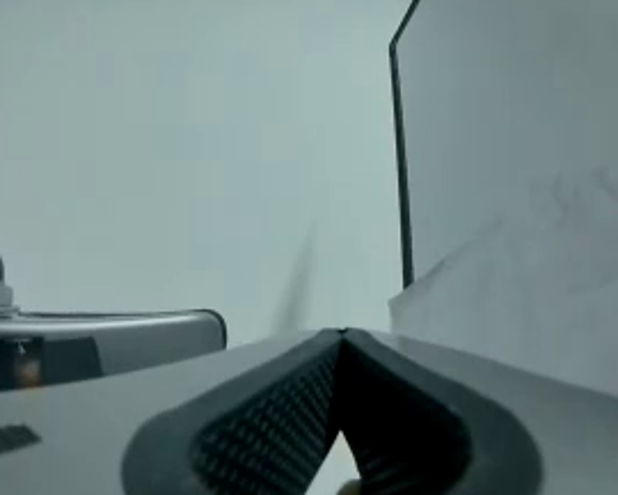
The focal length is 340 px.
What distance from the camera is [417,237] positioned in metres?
0.35

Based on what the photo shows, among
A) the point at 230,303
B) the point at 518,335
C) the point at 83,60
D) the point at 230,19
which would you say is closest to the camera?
the point at 518,335

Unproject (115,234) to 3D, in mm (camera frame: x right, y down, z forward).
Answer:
(-384, -11, 656)

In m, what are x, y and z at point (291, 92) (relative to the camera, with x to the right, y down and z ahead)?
(-0.052, -0.417, 0.876)

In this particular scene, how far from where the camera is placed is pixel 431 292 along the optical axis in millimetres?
282

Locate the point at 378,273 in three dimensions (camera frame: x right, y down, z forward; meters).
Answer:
(0.149, 0.059, 0.746)

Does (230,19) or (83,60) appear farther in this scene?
(230,19)

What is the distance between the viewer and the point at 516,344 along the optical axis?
184mm

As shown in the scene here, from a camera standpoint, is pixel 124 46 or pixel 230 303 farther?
pixel 124 46

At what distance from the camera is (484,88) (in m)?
0.25

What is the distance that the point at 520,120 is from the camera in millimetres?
209

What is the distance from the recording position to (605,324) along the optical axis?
0.12m

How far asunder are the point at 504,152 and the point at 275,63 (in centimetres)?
85.6

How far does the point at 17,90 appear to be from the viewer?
2.255 ft

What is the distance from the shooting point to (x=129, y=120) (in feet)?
2.43

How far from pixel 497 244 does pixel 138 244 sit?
0.65 metres

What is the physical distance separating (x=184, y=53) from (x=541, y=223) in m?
0.99

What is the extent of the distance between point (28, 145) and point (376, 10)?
125.2cm

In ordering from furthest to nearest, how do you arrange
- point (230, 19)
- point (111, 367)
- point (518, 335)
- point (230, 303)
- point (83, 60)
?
point (230, 19), point (83, 60), point (230, 303), point (518, 335), point (111, 367)

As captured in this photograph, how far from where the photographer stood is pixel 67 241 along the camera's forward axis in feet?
2.06

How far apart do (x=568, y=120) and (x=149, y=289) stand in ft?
2.21

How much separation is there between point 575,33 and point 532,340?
0.626ft

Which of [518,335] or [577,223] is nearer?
[577,223]
